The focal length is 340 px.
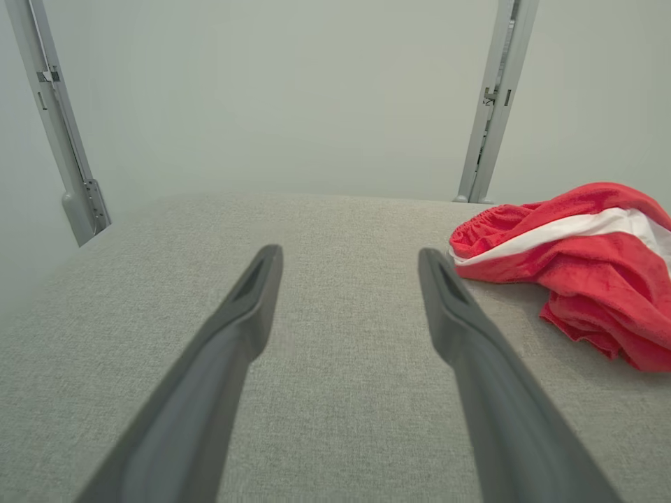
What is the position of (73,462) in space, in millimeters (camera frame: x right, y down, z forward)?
(-154, 125, 197)

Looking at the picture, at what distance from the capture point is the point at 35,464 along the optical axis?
196 mm

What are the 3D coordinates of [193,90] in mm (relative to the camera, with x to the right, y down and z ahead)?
(-327, -374, 775)

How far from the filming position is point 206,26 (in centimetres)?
70.6

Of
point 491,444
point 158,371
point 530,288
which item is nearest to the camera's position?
point 491,444

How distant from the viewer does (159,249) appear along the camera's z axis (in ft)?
1.243

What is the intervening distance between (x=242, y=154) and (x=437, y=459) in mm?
797

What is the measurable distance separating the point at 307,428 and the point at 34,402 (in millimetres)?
185

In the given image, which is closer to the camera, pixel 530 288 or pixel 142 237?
pixel 530 288

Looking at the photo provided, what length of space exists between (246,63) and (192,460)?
2.752 ft

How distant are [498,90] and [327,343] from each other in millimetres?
743

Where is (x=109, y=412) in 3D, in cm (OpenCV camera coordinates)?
(-14.7, 10.5, 22.1)

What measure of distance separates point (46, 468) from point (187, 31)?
0.810 meters

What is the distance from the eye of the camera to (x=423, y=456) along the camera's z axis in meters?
0.206

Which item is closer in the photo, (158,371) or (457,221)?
(158,371)

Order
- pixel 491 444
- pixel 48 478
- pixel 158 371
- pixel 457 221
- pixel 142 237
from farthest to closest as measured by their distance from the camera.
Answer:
pixel 457 221
pixel 142 237
pixel 158 371
pixel 48 478
pixel 491 444

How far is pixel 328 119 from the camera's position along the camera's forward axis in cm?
79.6

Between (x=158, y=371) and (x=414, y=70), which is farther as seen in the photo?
(x=414, y=70)

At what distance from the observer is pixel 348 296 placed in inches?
12.20

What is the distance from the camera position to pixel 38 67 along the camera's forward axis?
28.05 inches

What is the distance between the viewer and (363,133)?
2.649 ft

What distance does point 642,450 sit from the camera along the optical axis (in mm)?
207

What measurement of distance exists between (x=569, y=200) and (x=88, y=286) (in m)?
0.446
